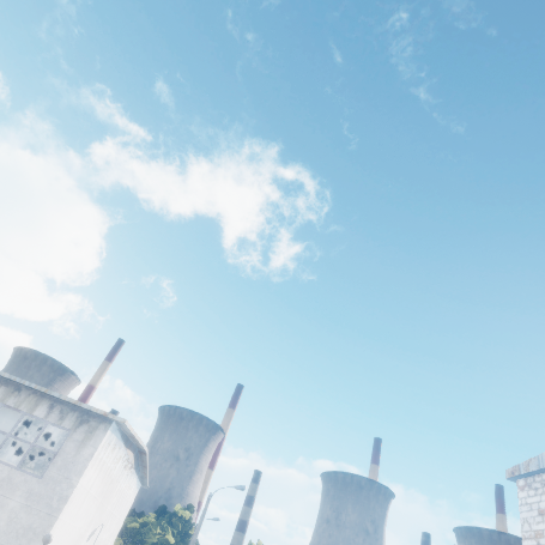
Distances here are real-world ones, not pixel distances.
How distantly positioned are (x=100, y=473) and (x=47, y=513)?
3.36 meters

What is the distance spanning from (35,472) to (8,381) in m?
16.5

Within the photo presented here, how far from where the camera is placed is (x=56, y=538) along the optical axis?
1470 cm

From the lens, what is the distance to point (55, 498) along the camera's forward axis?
1448 cm

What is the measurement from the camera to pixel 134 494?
2780 cm

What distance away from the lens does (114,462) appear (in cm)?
1926

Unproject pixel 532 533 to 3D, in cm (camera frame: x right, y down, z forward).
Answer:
(994, 1012, 1432)

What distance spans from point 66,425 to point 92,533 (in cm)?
845

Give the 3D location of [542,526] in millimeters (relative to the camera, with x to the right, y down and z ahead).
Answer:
(10105, 9649, 14060)

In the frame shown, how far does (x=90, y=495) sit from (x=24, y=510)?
348 cm

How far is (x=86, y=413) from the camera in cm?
1669

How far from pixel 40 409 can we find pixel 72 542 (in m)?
6.57

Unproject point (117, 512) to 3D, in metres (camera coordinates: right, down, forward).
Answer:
(-10.31, 16.05, 24.21)

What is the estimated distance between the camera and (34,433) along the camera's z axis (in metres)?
27.0

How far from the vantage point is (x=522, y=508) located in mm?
15217

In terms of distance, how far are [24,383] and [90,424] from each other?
11.4 ft

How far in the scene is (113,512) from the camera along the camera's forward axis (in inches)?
900

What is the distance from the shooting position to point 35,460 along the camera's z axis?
28.5 metres
